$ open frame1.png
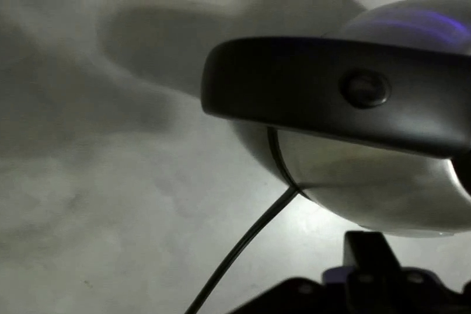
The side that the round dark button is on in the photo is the right.
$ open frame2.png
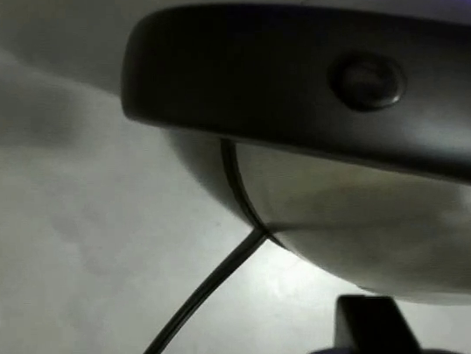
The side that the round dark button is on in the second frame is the right.
